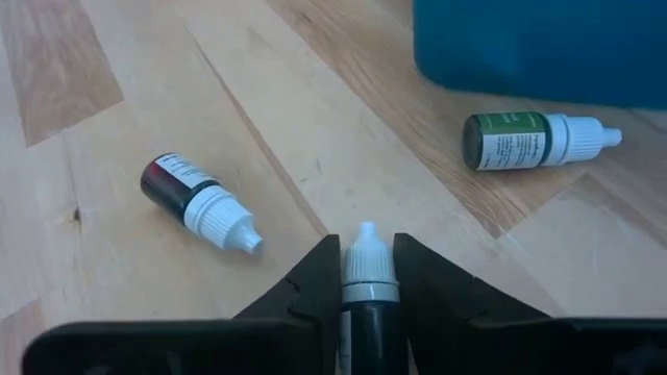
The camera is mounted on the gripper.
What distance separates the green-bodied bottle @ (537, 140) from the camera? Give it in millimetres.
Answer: 107
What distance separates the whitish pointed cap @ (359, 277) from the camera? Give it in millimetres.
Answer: 89
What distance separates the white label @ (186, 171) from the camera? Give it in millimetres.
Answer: 114
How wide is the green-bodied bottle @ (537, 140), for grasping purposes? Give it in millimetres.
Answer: 17
